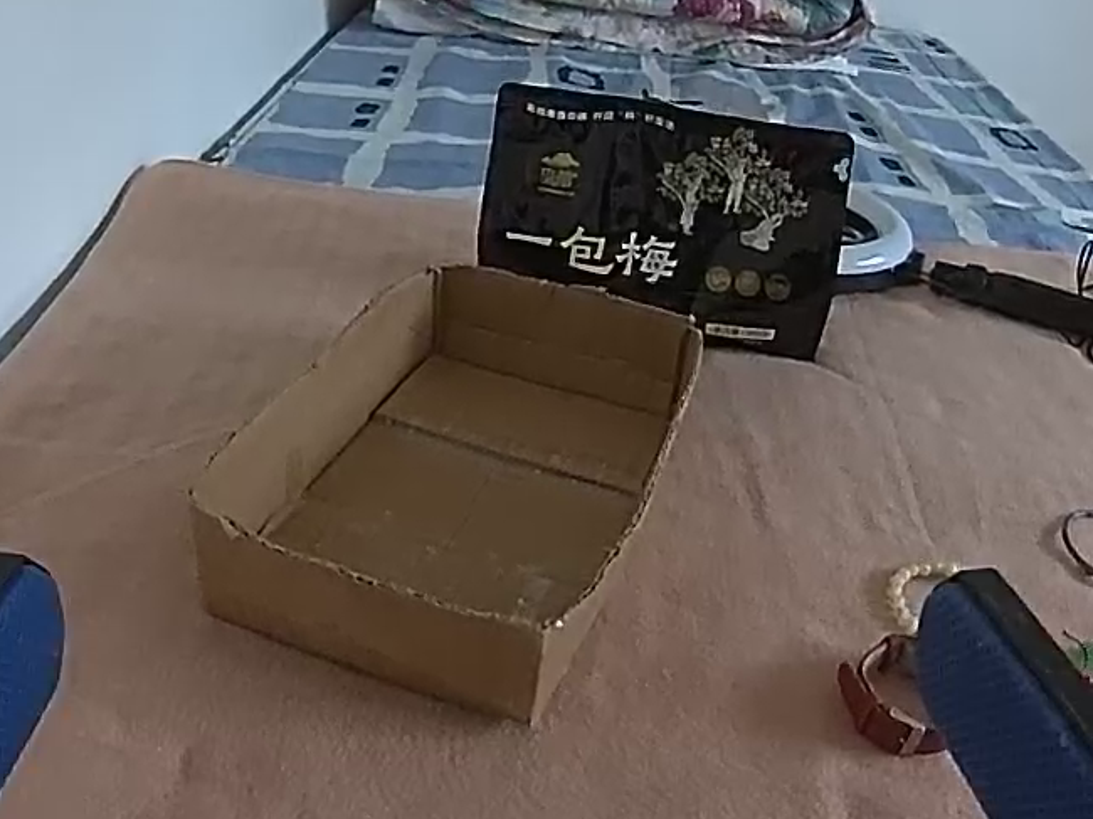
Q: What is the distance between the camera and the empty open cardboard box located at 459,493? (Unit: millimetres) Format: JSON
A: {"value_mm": 512}
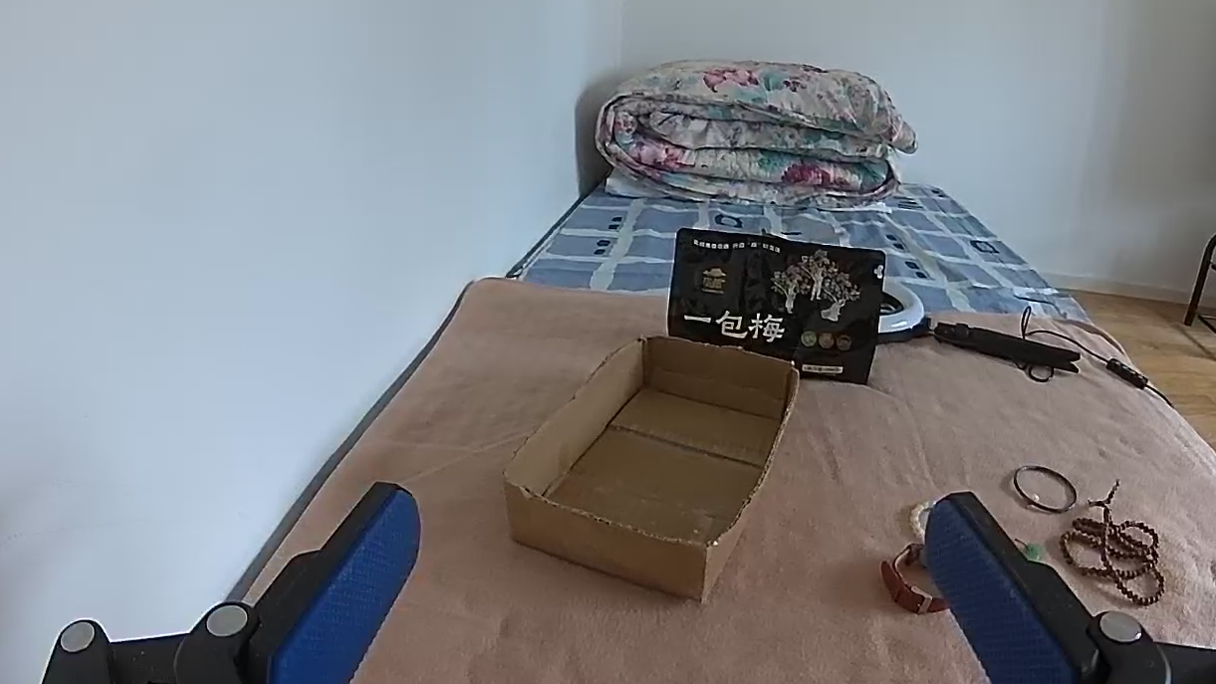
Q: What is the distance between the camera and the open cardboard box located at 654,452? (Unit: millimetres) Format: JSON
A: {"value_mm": 540}
